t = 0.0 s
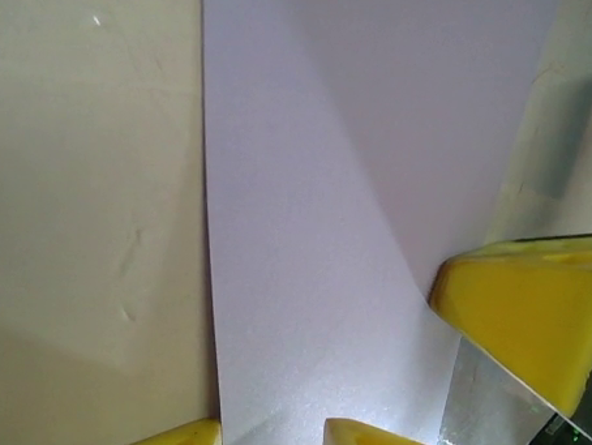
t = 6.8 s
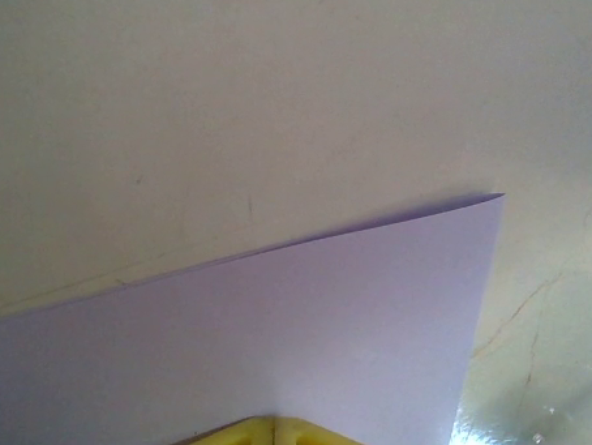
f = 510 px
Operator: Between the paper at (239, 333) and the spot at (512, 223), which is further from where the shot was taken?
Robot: the spot at (512, 223)
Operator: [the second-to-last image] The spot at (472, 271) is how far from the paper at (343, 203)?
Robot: around 5.2 centimeters
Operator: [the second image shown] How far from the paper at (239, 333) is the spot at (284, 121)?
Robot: around 3.3 centimeters
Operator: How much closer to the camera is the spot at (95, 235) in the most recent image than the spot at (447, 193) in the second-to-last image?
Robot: 6.6 centimeters
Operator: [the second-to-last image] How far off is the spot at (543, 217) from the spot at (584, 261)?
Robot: around 6.6 centimeters
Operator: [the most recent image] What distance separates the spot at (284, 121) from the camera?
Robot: around 7.1 centimeters
